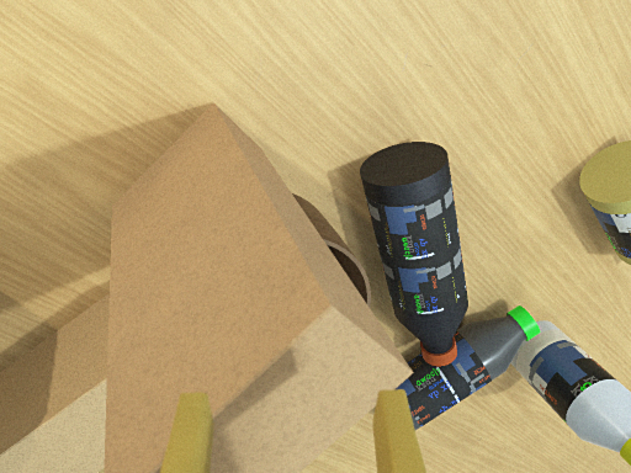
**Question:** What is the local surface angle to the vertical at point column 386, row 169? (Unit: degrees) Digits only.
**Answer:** 0

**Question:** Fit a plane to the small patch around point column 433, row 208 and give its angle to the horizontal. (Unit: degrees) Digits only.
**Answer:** 6

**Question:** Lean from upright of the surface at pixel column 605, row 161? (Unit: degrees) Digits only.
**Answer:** 0

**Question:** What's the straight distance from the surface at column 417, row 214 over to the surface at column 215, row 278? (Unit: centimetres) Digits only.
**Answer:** 18.5

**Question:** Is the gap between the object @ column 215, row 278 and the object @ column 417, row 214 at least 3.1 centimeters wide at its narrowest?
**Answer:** Yes.

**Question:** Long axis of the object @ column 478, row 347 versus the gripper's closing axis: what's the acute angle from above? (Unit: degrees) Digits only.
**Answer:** 29

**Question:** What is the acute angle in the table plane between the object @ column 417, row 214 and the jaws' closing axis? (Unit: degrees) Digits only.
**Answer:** 73

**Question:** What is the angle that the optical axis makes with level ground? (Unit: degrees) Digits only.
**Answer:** 56

